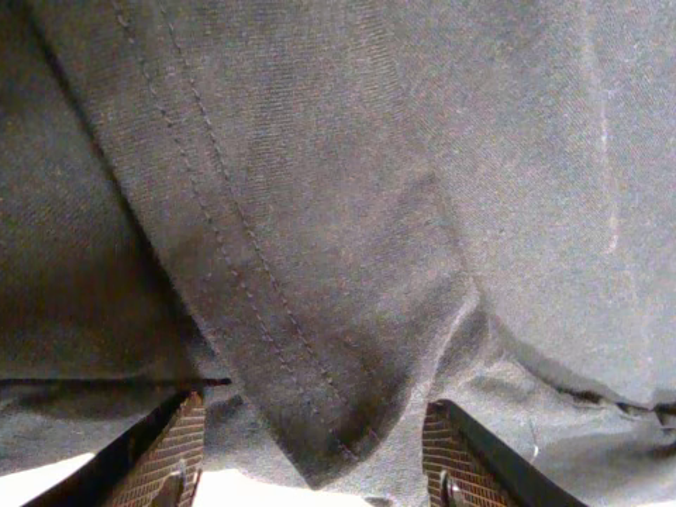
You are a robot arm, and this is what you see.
in-plane offset from the gripper axis to the garment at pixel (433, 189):
1.2in right / 1.4in up
forward distance from the gripper tips along the gripper's pointing direction to the garment:
1.8in
